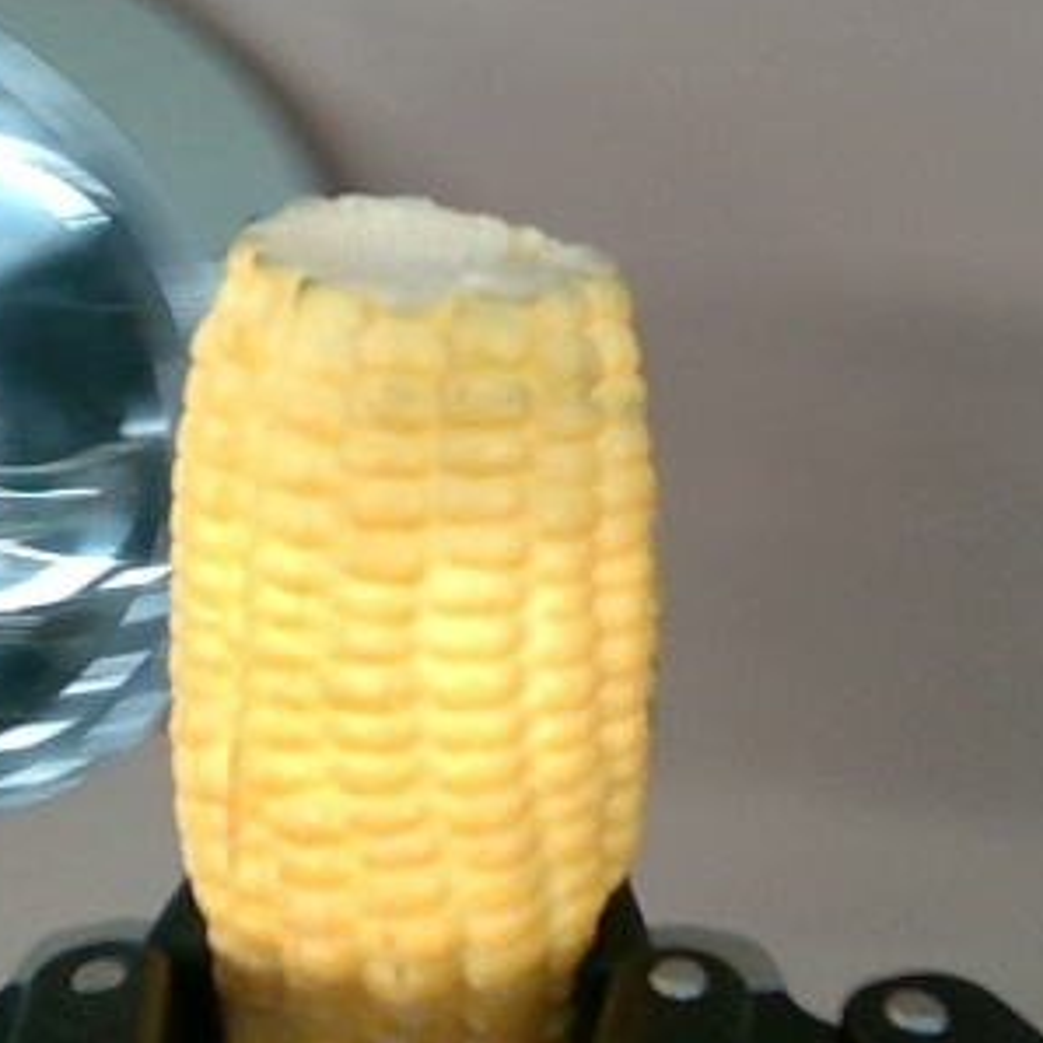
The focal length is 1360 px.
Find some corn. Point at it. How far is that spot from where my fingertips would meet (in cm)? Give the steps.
Where the fingertips would meet: at (427, 873), depth ≈ 16.4 cm
Corn: at (411, 463), depth ≈ 10.1 cm
Ahead = object depth − fingertip depth = 10.1 − 16.4 = -6.3 cm
Right of the fingertips ≈ 0.3 cm
Down from the fingertips ≈ -5.4 cm
Straight-line distance = √(ahead² + right² + down²) = √((-6.3)² + 0.3² + (-5.4)²) = 8.3 cm
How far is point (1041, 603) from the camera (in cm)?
46.1
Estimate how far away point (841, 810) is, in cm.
49.0
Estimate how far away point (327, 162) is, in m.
0.448
